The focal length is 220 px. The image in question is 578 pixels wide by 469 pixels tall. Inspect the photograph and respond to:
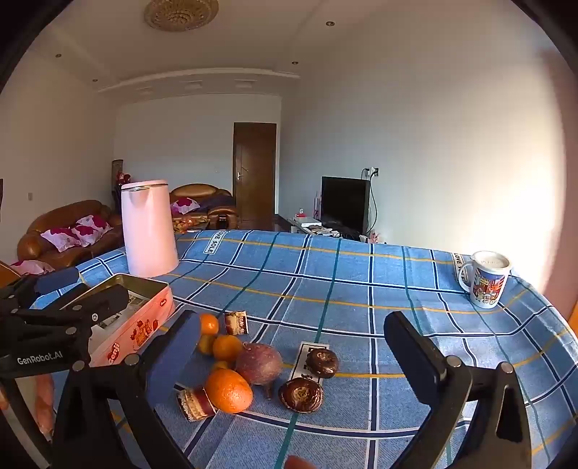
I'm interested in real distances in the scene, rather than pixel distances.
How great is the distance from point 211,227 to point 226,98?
275.9cm

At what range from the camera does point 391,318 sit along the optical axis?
3.92 inches

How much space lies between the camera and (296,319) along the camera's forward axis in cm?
32.6

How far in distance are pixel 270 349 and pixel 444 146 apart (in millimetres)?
1430

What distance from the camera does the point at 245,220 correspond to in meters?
4.428

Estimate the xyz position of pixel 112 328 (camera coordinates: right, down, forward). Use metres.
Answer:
(-0.283, 0.126, 0.248)

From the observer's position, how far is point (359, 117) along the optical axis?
68.85 inches

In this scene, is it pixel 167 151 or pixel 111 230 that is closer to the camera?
pixel 111 230

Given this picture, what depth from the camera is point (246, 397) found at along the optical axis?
166 millimetres

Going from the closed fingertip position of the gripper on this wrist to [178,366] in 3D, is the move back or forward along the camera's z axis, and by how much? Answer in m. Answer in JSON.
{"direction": "back", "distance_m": 0.050}

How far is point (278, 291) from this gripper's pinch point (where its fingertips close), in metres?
0.285

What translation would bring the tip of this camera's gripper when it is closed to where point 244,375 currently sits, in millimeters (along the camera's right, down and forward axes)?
(-47, 88, 59)

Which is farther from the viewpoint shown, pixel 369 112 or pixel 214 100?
pixel 214 100

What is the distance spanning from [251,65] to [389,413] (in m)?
4.064

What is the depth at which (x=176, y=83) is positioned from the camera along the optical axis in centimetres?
272.8

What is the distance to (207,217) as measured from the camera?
310.2cm

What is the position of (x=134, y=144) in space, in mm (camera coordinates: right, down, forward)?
(-3104, -2059, 3216)

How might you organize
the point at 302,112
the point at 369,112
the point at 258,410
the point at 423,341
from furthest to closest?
the point at 302,112, the point at 369,112, the point at 258,410, the point at 423,341

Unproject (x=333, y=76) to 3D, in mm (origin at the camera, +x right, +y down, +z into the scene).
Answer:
(495, -2027, 1997)

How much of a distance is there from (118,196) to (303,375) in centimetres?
429.9

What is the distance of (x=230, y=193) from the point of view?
3.865m

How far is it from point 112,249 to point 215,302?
8.318ft

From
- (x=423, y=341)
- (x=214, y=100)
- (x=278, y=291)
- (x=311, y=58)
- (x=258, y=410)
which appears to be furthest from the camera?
(x=214, y=100)

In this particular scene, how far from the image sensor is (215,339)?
0.235 metres

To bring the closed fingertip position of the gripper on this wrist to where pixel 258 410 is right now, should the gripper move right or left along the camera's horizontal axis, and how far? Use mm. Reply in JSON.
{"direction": "left", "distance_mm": 34}

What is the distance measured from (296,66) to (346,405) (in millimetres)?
3947

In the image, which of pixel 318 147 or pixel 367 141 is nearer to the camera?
pixel 367 141
